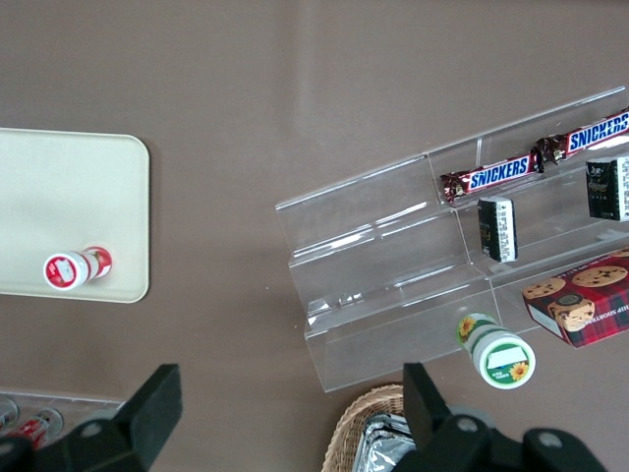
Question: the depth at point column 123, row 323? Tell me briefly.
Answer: About 62.8 cm from the camera.

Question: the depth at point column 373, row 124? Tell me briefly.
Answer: About 56.5 cm from the camera.

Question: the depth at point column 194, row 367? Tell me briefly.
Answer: About 63.3 cm from the camera.

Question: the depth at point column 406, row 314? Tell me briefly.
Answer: About 56.9 cm from the camera.

